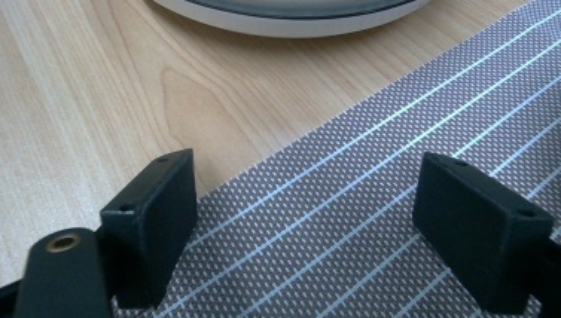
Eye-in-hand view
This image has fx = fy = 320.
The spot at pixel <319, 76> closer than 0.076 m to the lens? No.
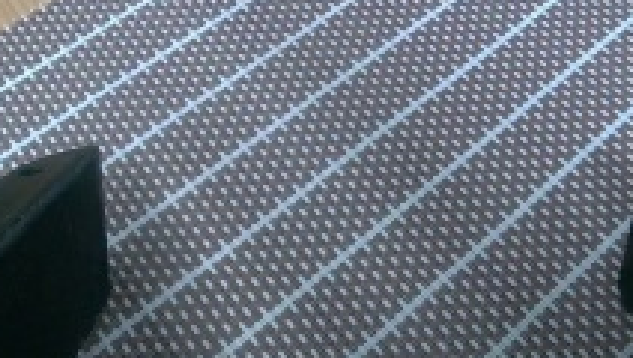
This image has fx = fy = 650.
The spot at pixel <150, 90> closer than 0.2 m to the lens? Yes.
